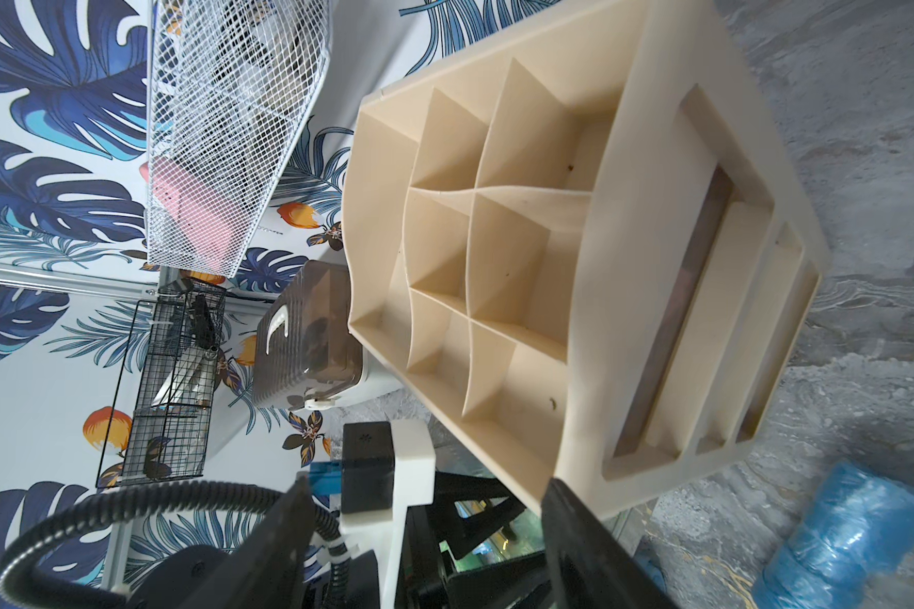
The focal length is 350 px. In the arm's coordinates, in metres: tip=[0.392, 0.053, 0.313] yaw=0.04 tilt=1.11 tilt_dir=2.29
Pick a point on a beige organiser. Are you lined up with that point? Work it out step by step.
Beige organiser: pixel (588, 254)
Going straight down, the gripper lands at: (732, 451)
Error right in the image ≈ 0.041 m (measured in the arm's xy plane; from this camera angle, the point appears left of the landing spot)
Error up in the image ≈ 0.061 m
Image right, in the arm's axes = (cos(yaw), sin(yaw)) = (cos(0.04), sin(0.04)) = (0.999, 0.040)
Image up, in the arm's axes = (-sin(yaw), cos(yaw)) = (-0.040, 0.999)
Move = error right × image right + error up × image up = 0.041 × (0.999, 0.040) + 0.061 × (-0.040, 0.999) = (0.039, 0.063) m
Goal = tip + move = (0.392, 0.053) + (0.039, 0.063) = (0.431, 0.116) m
Distance to move = √(0.039² + 0.063²) = 0.074 m
Lined up (within 0.02 m)? 0.074 ≥ 0.02, so no
